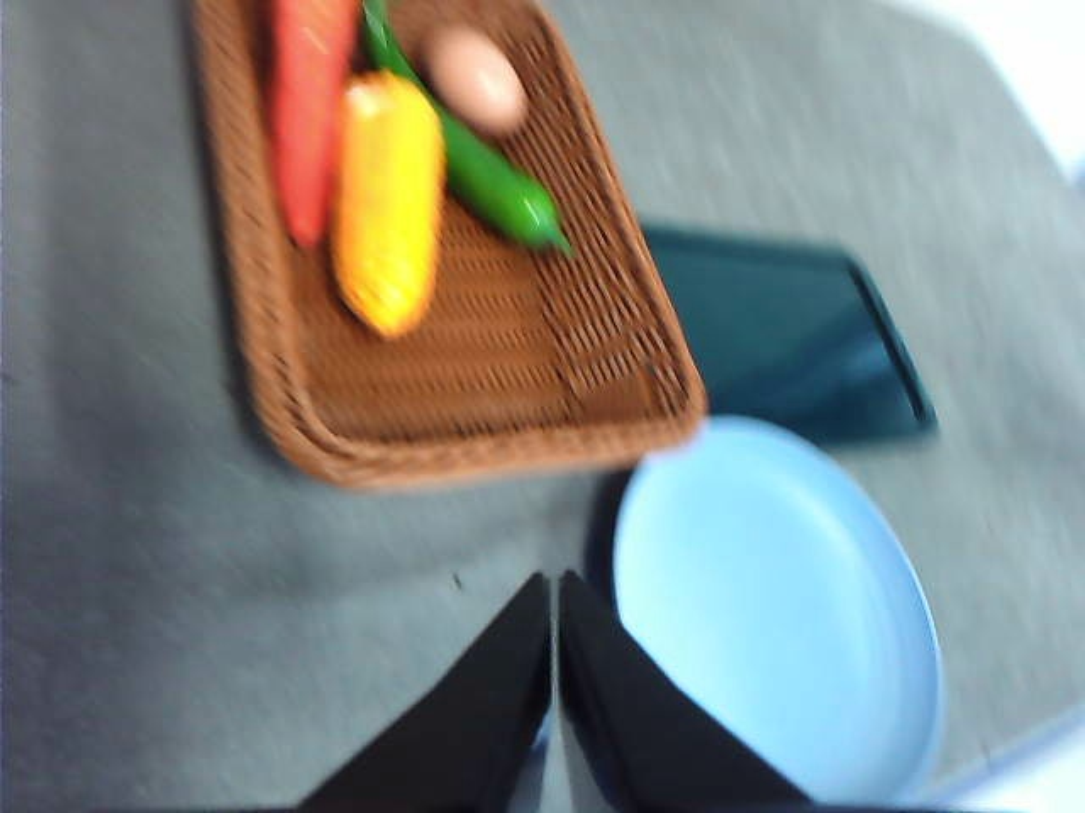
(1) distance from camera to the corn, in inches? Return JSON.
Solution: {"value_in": 13.0}
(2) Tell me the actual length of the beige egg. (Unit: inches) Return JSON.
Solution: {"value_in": 2.6}
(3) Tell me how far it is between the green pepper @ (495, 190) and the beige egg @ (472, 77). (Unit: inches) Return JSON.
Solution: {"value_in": 2.9}
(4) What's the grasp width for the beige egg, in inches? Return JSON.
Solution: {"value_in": 1.7}
